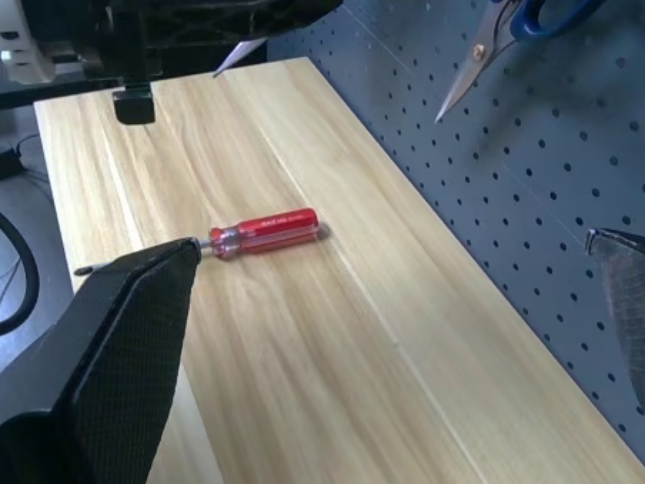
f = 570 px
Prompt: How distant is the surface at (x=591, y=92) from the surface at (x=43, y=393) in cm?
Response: Straight line: 30.2 cm.

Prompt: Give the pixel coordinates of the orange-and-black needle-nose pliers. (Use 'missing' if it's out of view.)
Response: missing

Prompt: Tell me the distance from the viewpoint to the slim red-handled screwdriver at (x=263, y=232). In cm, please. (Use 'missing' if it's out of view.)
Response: About 42.9 cm from the camera.

